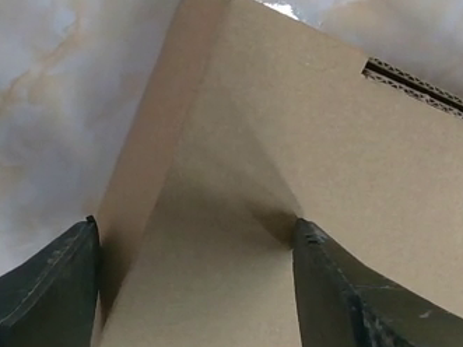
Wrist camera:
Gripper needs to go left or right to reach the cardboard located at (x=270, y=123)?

Going by the photo, right.

